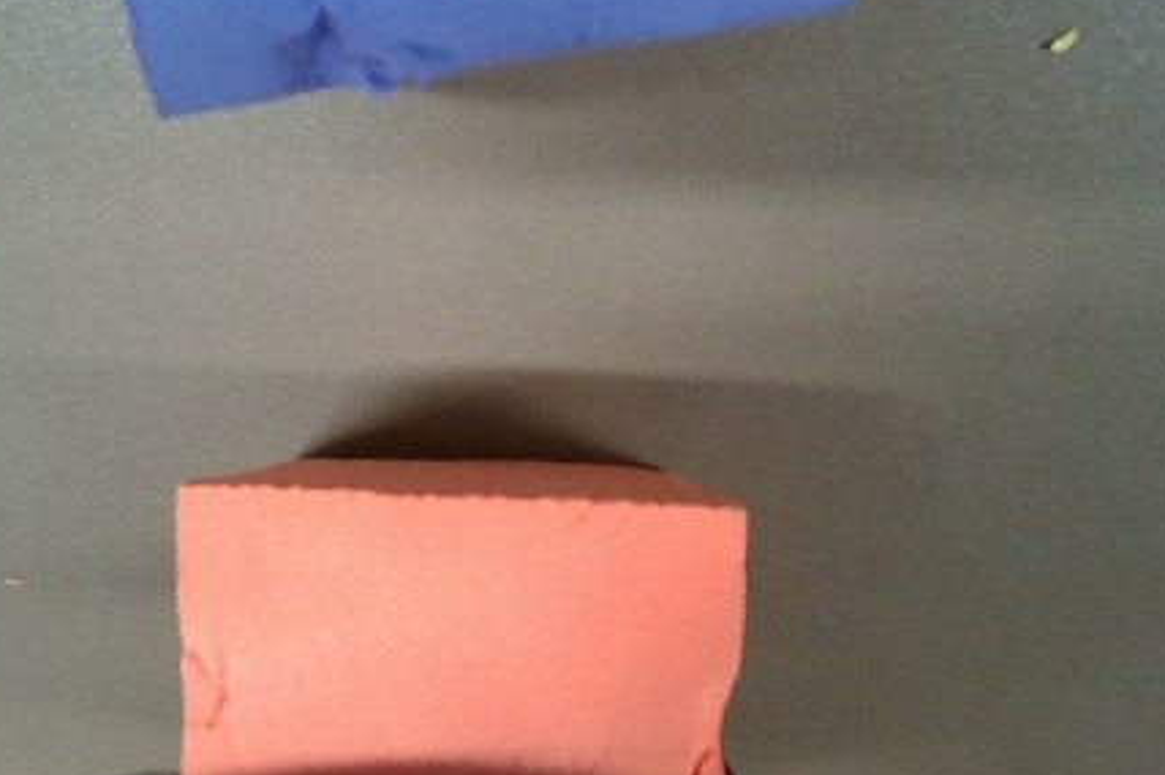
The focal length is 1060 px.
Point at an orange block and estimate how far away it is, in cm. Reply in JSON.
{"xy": [458, 667], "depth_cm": 11.6}
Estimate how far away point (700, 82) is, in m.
0.146
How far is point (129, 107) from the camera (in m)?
0.153
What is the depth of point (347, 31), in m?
0.090
